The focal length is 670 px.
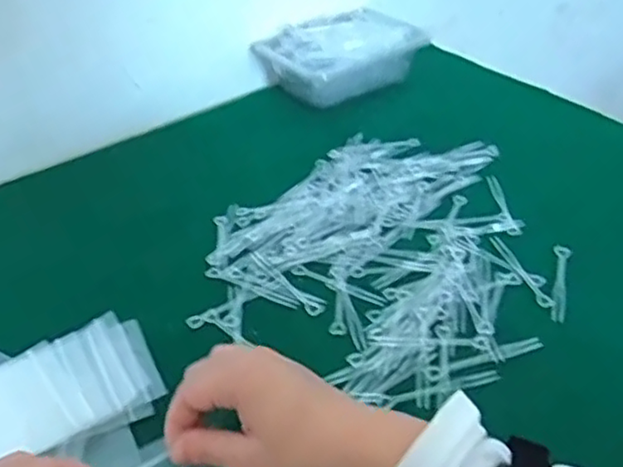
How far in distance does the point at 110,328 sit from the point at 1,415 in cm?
9.0

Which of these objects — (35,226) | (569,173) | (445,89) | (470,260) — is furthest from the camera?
(35,226)

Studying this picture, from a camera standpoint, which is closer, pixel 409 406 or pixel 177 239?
pixel 409 406

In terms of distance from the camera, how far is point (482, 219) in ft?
1.921

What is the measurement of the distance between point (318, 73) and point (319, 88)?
0.017 m

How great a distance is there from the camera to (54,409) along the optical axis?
0.428 meters

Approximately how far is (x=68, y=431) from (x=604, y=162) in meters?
0.551

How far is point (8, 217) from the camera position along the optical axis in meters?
0.916

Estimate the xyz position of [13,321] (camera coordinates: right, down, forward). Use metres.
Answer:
(-0.407, 0.120, 0.913)

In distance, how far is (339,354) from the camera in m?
0.474

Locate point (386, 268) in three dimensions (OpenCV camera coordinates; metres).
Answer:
(0.062, 0.028, 0.544)

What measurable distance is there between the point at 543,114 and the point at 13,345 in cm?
73.6

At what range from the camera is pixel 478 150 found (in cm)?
66.4

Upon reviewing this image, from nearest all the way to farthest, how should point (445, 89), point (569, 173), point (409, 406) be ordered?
point (409, 406) < point (569, 173) < point (445, 89)

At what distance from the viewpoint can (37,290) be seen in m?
0.931

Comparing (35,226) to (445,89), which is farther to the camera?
(35,226)

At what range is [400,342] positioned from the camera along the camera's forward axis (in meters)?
0.475

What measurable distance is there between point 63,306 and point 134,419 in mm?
562

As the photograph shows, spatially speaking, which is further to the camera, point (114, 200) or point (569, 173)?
point (114, 200)

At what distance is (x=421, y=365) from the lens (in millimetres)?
461

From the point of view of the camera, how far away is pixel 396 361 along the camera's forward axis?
1.518 ft

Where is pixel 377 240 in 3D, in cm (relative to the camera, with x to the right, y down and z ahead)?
(5.6, 0.6, 56.5)

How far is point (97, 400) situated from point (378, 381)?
0.186 meters
